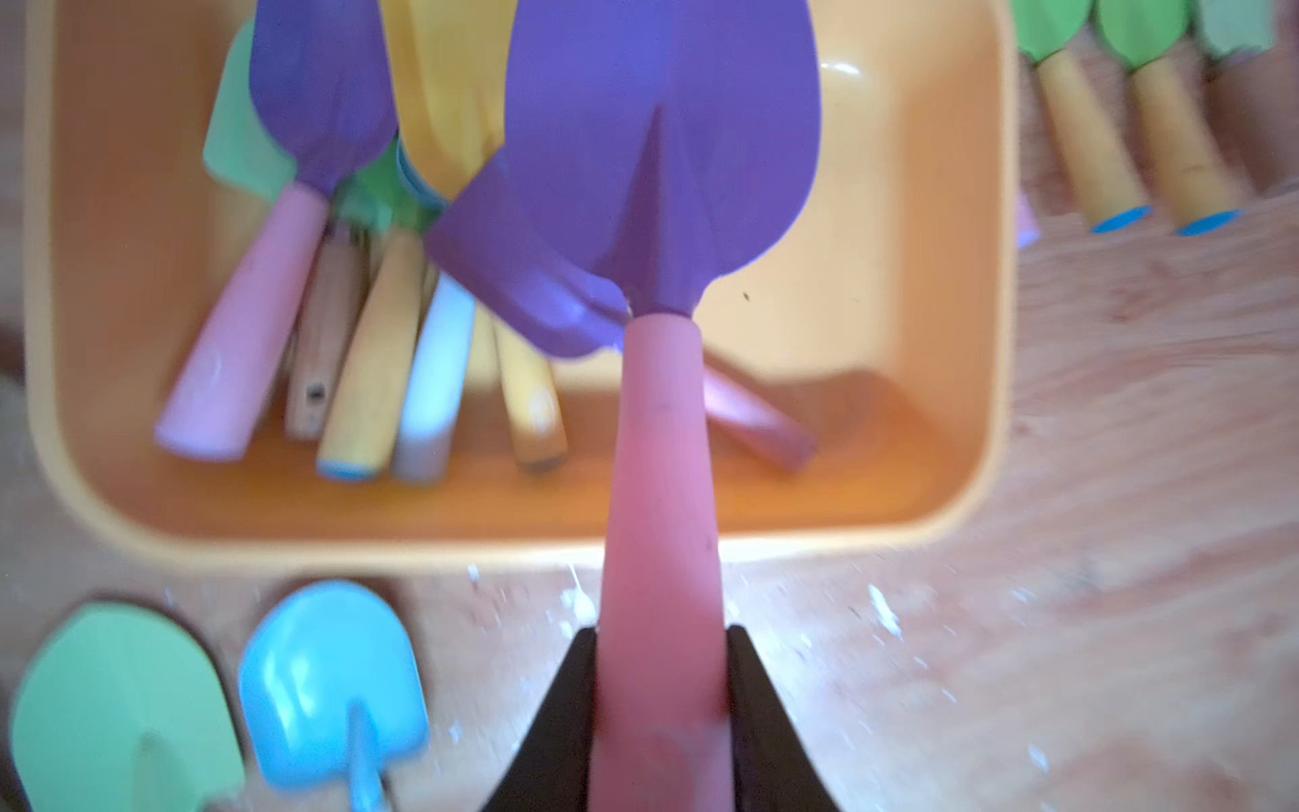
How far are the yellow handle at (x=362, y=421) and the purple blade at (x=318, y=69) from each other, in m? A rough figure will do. 0.14
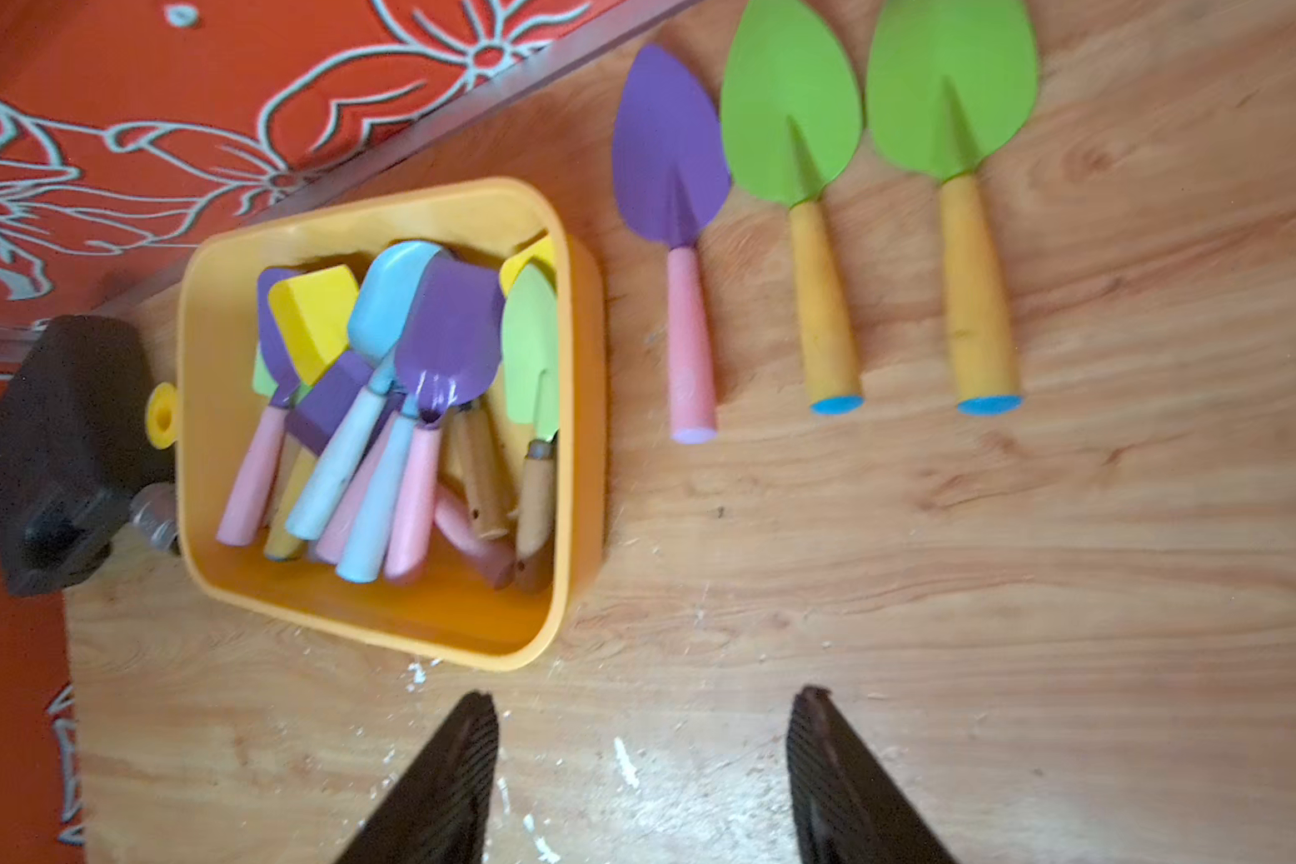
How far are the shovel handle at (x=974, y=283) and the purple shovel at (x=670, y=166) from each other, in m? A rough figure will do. 0.18
